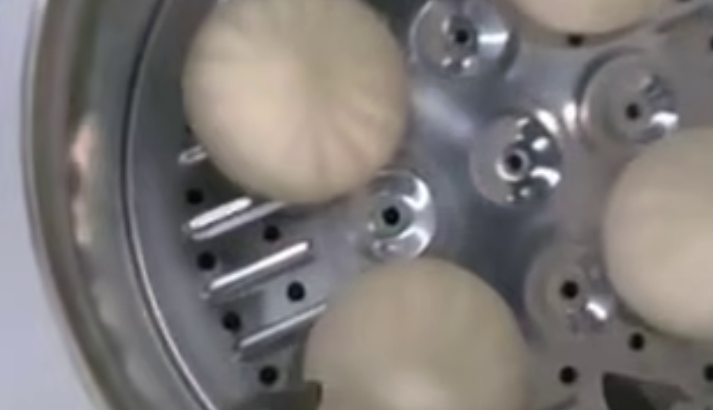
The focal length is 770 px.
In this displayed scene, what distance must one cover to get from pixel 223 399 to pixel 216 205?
6.8cm

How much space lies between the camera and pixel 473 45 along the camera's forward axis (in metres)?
0.283

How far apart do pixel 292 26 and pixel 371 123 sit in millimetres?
39

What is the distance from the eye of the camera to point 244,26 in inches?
9.61

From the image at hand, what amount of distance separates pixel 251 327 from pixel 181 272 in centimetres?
3.1

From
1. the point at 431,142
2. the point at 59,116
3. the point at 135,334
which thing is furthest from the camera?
the point at 431,142

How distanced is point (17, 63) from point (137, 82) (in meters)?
0.205

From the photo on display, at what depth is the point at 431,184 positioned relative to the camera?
0.912 ft

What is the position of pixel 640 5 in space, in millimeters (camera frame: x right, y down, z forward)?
(98, -69, 256)

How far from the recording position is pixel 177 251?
10.85 inches

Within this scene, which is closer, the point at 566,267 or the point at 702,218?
the point at 702,218

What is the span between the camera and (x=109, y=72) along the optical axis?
0.256 metres

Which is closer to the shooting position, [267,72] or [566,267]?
[267,72]

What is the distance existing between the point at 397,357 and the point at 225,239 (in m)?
0.078

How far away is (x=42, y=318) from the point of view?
1.391 ft

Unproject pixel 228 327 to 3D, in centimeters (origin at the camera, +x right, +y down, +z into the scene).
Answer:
(-4.5, 4.3, 27.5)

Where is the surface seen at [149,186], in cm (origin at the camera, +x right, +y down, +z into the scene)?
(-7.1, -0.6, 27.4)

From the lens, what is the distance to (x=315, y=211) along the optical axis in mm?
279

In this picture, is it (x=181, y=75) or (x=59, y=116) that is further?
(x=181, y=75)

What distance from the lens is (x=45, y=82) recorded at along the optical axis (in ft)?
0.704

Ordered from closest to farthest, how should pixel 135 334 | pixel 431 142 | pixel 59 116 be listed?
pixel 59 116
pixel 135 334
pixel 431 142

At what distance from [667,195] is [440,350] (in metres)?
0.094

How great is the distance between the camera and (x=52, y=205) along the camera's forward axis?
0.210 m
